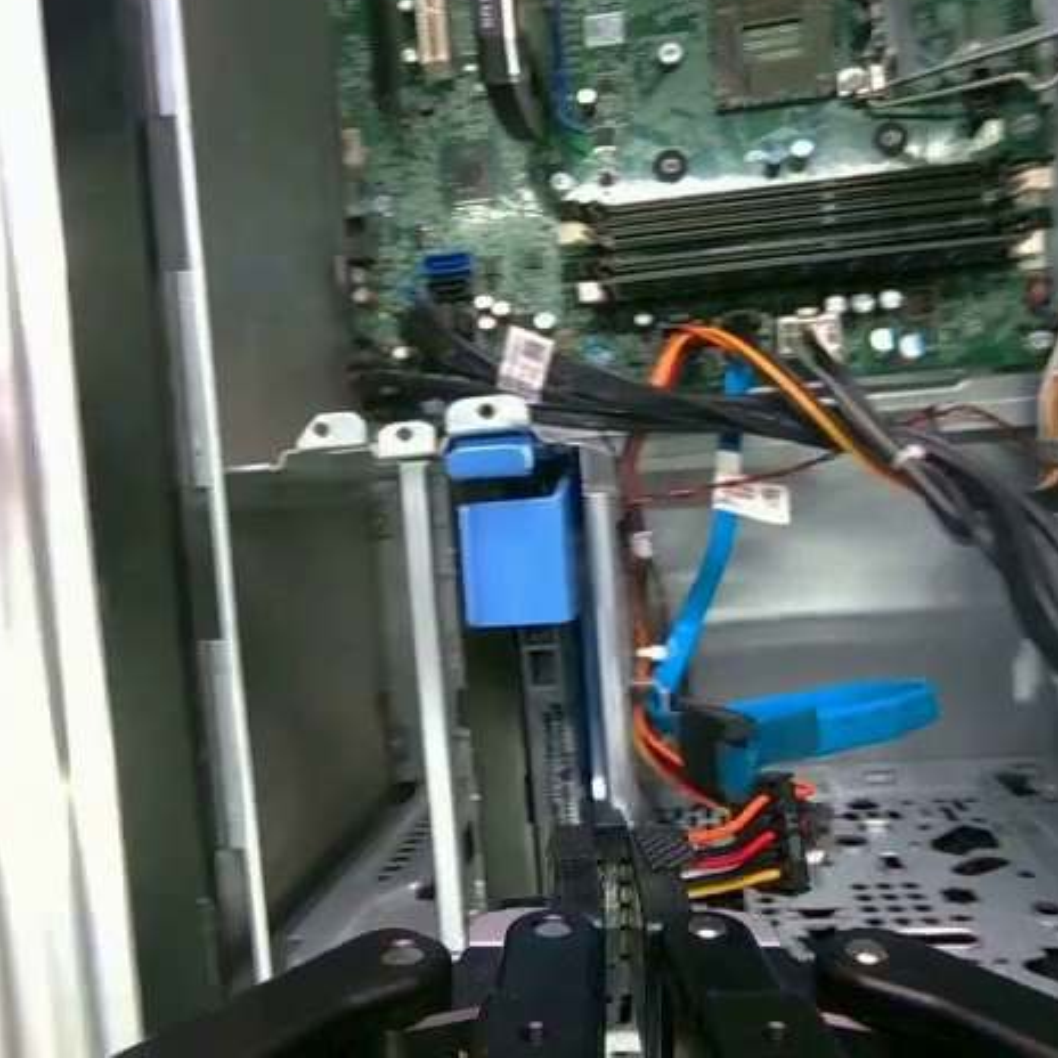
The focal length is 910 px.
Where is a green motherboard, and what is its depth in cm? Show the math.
Location: (689, 151)
Edges: (345, 169), (1050, 169)
Apparent span = 1050 - 345 = 705 px
Real span ~ 24.0 cm
Distance from the camera = focal length * real span / apparent span = 910 * 24.0 / 705 = 31.0 cm
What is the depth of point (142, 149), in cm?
18.1
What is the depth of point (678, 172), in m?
0.318
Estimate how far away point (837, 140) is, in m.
0.311
